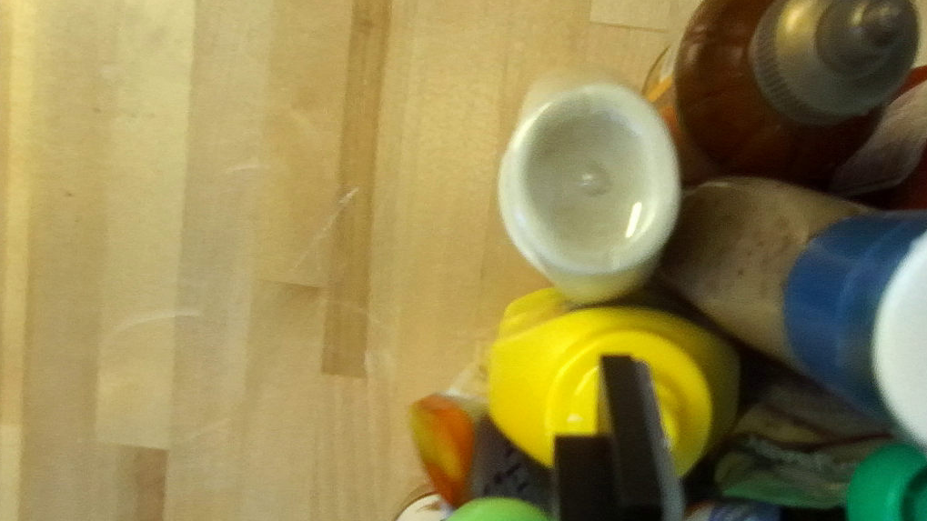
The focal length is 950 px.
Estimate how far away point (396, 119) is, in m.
0.35
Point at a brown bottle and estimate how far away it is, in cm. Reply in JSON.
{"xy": [908, 170], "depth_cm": 24.8}
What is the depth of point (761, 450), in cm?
26.0
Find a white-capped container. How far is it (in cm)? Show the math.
Location: (587, 166)
Endpoints: (553, 282), (628, 87)
Apparent size = √((628 - 553)² + (282 - 87)²) = 209 px
Actual size ≈ 4.7 cm
Depth = focal length × actual size / apparent size = 950 × 4.7 / 209 = 21.4 cm
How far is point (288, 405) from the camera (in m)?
0.36
